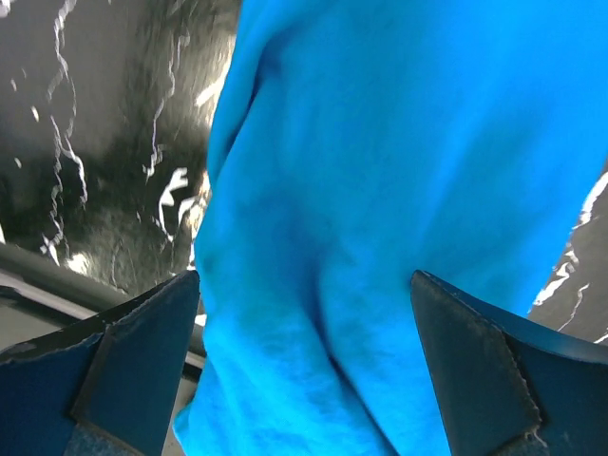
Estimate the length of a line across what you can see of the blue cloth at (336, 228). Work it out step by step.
Real size ≈ 14.3 cm
Endpoints: (201, 228), (570, 228)
Size in the image = 570 - 201 = 369 px
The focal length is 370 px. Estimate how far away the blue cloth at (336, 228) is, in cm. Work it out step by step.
Distance from the camera = focal length × real size / size in the image = 370 × 14.3 / 369 = 14.3 cm
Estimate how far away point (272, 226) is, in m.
0.145
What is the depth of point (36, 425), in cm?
6.3
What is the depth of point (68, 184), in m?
0.193
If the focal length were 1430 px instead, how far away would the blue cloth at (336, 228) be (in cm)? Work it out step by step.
Distance from the camera = focal length × real size / size in the image = 1430 × 14.3 / 369 = 55.4 cm
